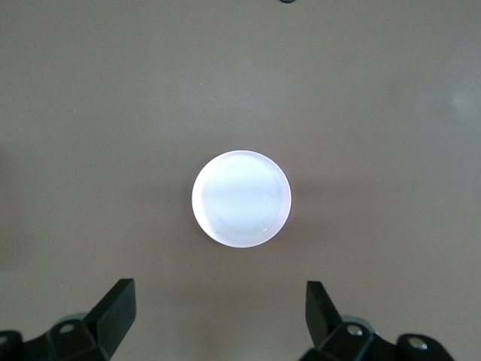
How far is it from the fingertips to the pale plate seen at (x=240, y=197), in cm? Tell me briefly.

From the fingertips, the distance to the pale plate seen at (x=240, y=197) comes to 39.0 cm.

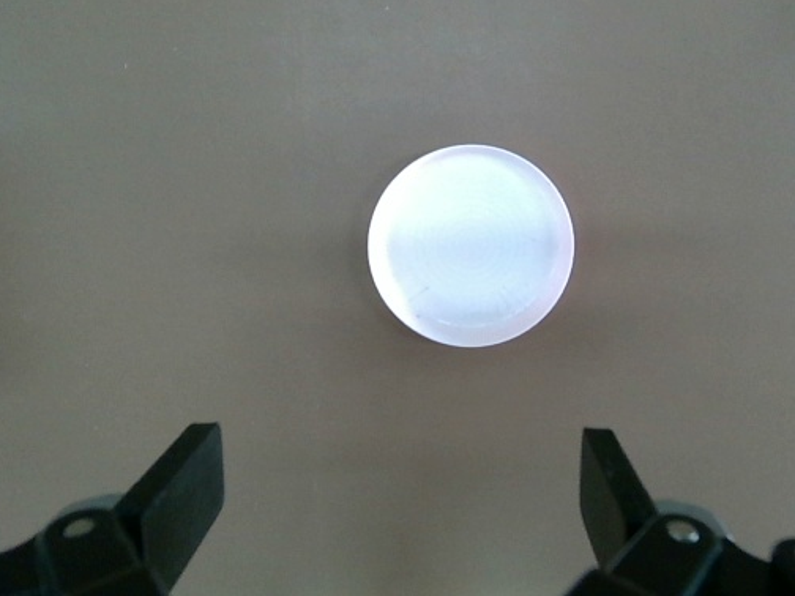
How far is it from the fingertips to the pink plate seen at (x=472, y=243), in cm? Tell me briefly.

From the fingertips, the distance to the pink plate seen at (x=472, y=243) comes to 39.8 cm.

